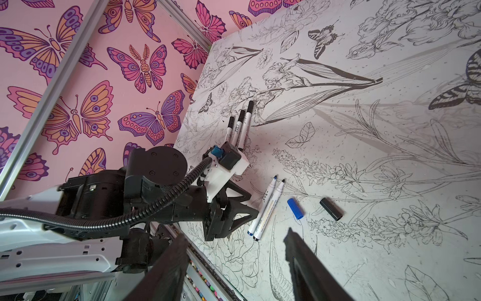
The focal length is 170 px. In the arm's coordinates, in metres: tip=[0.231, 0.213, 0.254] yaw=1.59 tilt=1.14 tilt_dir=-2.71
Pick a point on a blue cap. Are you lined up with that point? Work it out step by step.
Blue cap: at (296, 210)
Where the gripper would land, going straight down: (339, 245)
Error right in the picture ≈ -0.052 m
Error up in the picture ≈ 0.052 m
Picture right, in the arm's axes = (cos(yaw), sin(yaw)) = (cos(1.59), sin(1.59)) = (-0.019, 1.000)
Picture up, in the arm's axes = (-sin(yaw), cos(yaw)) = (-1.000, -0.019)
Move = error right · picture right + error up · picture up = -0.052 · (-0.019, 1.000) + 0.052 · (-1.000, -0.019) = (-0.051, -0.053) m
Target = tip + move = (0.231, 0.213) + (-0.051, -0.053) = (0.180, 0.160) m
Length of the move = √((-0.051)² + (-0.053)²) = 0.074 m
Lined up (within 0.02 m)? 0.074 ≥ 0.02, so no
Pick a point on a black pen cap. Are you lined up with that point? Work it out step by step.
Black pen cap: at (328, 206)
Where the gripper would land, going straight down: (339, 245)
Error right in the picture ≈ 0.001 m
Error up in the picture ≈ 0.052 m
Picture right, in the arm's axes = (cos(yaw), sin(yaw)) = (cos(1.59), sin(1.59)) = (-0.019, 1.000)
Picture up, in the arm's axes = (-sin(yaw), cos(yaw)) = (-1.000, -0.019)
Move = error right · picture right + error up · picture up = 0.001 · (-0.019, 1.000) + 0.052 · (-1.000, -0.019) = (-0.052, 0.000) m
Target = tip + move = (0.231, 0.213) + (-0.052, 0.000) = (0.179, 0.213) m
Length of the move = √((-0.052)² + 0.000²) = 0.052 m
Lined up (within 0.02 m)? 0.052 ≥ 0.02, so no
